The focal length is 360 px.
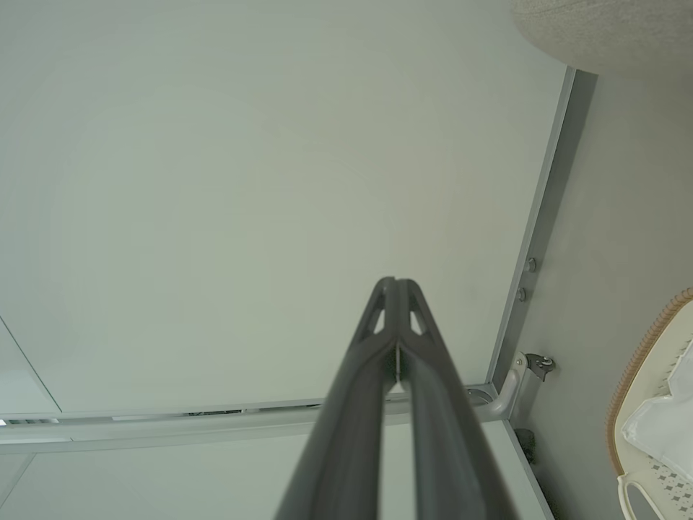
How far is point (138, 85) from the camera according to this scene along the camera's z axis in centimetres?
60.1

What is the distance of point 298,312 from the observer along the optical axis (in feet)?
2.745

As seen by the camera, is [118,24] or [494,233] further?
[494,233]

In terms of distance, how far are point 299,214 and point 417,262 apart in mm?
279

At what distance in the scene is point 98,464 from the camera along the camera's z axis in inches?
32.90

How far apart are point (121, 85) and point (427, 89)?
50.7cm

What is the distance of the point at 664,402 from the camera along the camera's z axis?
382 millimetres

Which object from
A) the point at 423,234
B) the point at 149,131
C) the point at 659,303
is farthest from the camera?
the point at 423,234

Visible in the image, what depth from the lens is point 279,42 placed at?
0.577m

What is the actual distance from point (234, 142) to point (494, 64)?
1.568ft

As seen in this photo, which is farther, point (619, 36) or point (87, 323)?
point (87, 323)

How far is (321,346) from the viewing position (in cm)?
89.2

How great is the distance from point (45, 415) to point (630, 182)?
1.409 metres

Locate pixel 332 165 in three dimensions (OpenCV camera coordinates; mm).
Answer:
(-25, -178, 676)

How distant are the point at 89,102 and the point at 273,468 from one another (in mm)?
801

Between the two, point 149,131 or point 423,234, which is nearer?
point 149,131

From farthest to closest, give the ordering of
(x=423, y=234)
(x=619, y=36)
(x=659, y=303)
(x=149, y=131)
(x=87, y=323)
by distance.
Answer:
(x=87, y=323) → (x=423, y=234) → (x=149, y=131) → (x=659, y=303) → (x=619, y=36)

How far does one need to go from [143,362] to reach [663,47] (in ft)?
3.452

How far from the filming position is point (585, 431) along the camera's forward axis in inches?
26.30

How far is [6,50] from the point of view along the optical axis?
0.570 m

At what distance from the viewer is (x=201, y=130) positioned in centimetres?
63.8

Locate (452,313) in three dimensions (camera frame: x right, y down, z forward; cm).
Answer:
(26.4, 13.5, 86.1)

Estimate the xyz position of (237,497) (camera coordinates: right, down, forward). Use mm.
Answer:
(-230, 502, 767)
